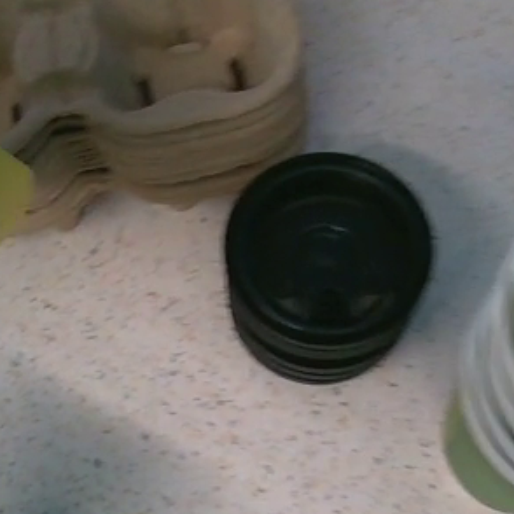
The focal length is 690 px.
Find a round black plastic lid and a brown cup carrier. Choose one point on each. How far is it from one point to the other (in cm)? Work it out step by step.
Round black plastic lid: at (327, 238), depth ~ 31.7 cm
Brown cup carrier: at (145, 77), depth ~ 33.4 cm
Difference in the image plane ~ 12.0 cm
Depth difference = 33.4 - 31.7 = 1.7 cm
Distance = sqrt(difference in the image plane**2 + depth difference**2) = sqrt(12.0**2 + 1.7**2) = 12.1 cm
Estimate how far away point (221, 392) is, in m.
0.35
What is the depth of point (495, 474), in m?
0.24
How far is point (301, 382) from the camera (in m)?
0.33
